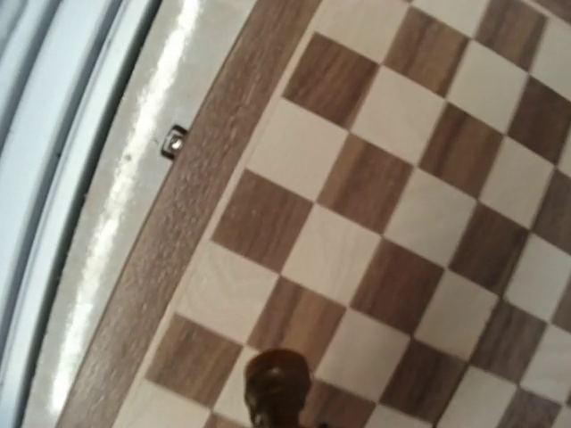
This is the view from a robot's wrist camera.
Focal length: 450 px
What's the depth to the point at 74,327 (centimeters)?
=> The depth is 19 centimeters.
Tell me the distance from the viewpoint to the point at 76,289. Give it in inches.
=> Approximately 8 inches.
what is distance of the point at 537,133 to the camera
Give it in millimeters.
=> The camera is 178 millimeters from the point at 537,133.
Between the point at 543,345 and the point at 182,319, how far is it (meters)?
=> About 0.15 meters, straight-line.
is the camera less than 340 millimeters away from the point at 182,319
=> Yep.
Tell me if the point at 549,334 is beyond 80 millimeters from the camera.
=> Yep.
